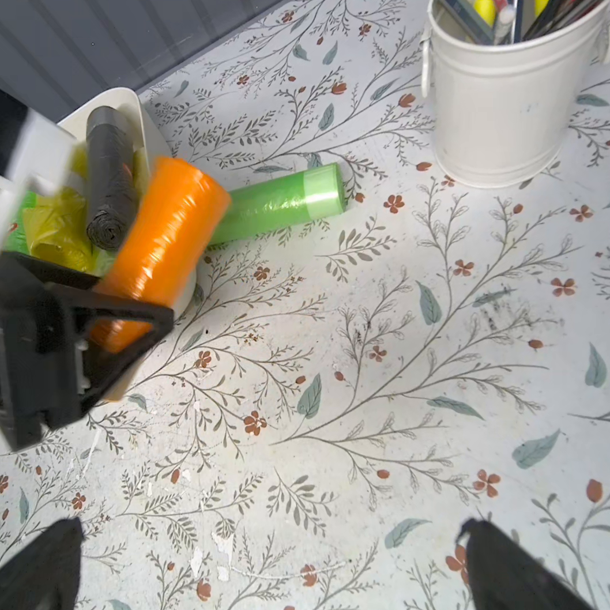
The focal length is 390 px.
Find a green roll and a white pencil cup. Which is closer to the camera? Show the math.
Green roll: pixel (279, 200), depth ≈ 33.4 cm
White pencil cup: pixel (500, 102), depth ≈ 23.8 cm
Comparison: 23.8 < 33.4
Closer to the camera: white pencil cup
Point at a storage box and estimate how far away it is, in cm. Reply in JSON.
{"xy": [153, 132], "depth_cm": 39.4}
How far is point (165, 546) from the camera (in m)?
0.306
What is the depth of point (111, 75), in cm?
54.1
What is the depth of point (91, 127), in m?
0.387
